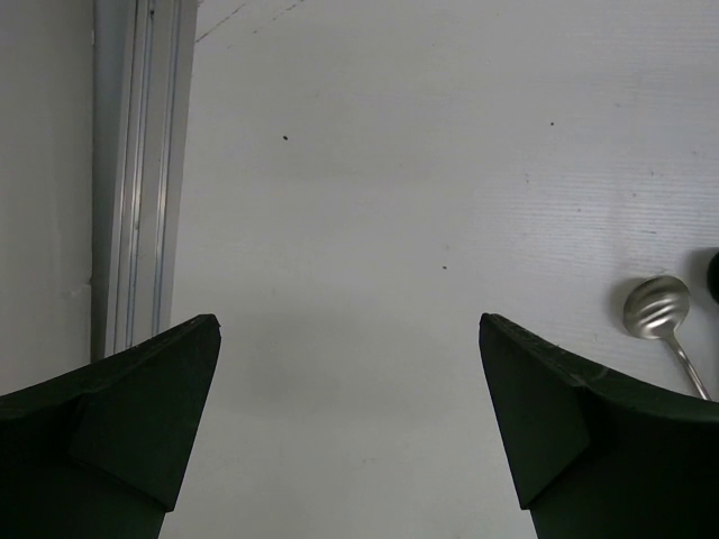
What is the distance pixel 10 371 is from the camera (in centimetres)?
40.2

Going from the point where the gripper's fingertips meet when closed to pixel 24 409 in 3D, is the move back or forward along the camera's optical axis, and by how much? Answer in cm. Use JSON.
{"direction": "back", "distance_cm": 7.7}

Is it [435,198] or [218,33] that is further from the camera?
[218,33]

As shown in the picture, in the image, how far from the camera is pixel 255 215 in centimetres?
39.2

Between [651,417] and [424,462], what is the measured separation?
33.1cm

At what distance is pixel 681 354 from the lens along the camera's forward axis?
31.4 cm

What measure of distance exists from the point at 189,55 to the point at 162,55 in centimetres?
3.9

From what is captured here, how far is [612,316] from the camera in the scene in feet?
1.086

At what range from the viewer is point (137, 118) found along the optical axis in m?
0.436

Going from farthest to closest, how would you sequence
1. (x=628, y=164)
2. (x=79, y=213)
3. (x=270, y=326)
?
(x=79, y=213), (x=270, y=326), (x=628, y=164)

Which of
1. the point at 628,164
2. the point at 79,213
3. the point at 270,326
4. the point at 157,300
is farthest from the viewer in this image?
the point at 79,213

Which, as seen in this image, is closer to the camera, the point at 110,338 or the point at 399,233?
the point at 399,233

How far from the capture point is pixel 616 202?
32.9 cm

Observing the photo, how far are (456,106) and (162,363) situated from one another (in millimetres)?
317

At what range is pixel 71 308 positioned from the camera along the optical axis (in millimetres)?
468

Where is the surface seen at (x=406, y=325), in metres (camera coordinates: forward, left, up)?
(0.365, -0.036, -0.041)

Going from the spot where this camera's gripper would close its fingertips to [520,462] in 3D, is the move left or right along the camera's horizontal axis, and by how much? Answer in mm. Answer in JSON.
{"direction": "right", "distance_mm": 47}

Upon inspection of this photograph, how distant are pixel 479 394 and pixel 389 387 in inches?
2.88

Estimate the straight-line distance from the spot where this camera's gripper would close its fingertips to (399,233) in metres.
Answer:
0.225

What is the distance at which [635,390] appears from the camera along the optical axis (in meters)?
0.081

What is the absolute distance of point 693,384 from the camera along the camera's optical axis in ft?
1.049

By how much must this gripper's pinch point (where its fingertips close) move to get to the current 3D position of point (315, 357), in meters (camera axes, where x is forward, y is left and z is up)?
(0.233, 0.036, -0.055)

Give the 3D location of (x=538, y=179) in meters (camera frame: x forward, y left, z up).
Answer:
(0.341, -0.137, 0.075)

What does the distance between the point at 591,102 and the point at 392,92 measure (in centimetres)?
15.4

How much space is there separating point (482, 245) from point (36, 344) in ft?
1.420

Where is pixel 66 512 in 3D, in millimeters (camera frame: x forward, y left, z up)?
(76, 52, -42)

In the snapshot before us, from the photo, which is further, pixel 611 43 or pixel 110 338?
pixel 110 338
